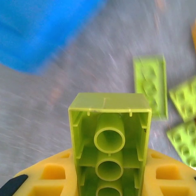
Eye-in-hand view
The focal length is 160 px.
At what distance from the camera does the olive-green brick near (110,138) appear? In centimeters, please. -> approx. 7.3 cm
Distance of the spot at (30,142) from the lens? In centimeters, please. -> approx. 22.3 cm
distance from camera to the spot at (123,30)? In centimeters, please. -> approx. 18.4 cm
